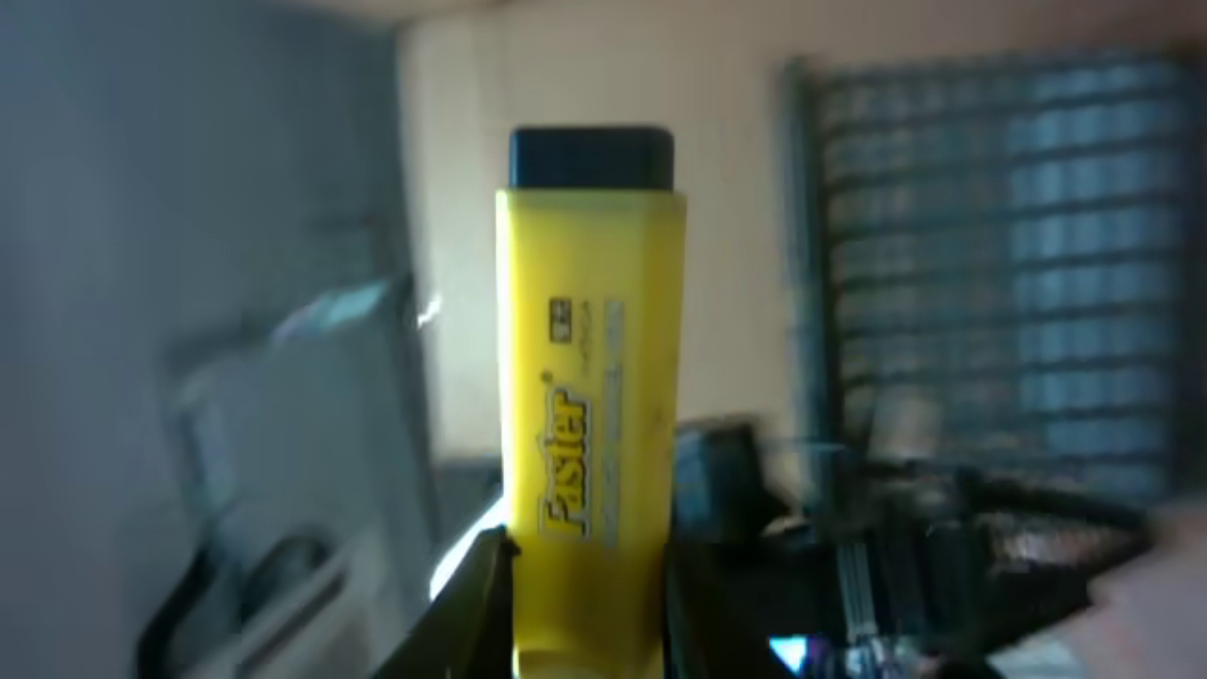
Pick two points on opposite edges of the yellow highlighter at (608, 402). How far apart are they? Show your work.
Real span ~ 2.4 cm
Endpoints: (500, 402), (674, 402)
Span in pixels = 674 - 500 = 174 px
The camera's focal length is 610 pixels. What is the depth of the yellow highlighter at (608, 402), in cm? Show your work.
Distance = focal length * real span / span in pixels = 610 * 2.4 / 174 = 8.4 cm
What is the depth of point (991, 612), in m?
0.264
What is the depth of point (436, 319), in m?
1.086
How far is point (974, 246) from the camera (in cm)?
42.9
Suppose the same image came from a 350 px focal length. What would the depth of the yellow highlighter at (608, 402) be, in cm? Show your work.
Distance = focal length * real span / span in pixels = 350 * 2.4 / 174 = 4.8 cm
